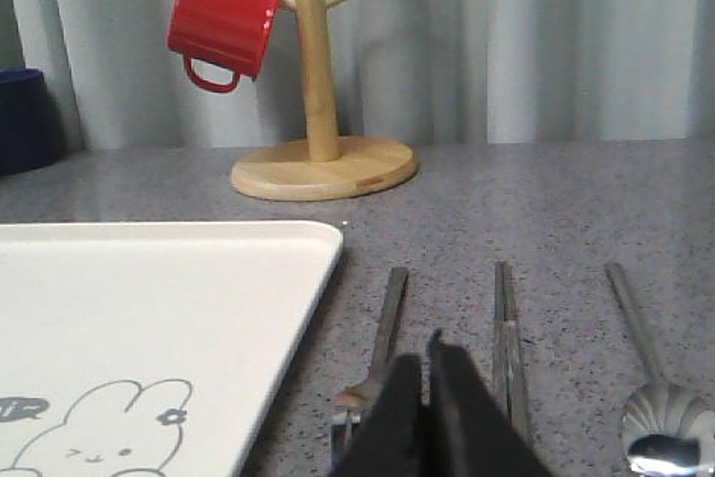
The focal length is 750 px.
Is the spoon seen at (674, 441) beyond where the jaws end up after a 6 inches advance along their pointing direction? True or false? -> False.
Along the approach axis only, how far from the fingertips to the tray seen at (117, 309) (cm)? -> 24.9 centimetres.
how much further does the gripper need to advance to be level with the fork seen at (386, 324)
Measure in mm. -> 224 millimetres.
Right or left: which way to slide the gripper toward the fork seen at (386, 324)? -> Left.
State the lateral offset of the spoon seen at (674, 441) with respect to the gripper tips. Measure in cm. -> 8.7 centimetres right.
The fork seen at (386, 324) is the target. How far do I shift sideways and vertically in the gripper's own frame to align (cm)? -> 2.0 centimetres left and 11.4 centimetres down.
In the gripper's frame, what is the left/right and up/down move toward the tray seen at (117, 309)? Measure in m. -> 0.161 metres left and 0.119 metres down.
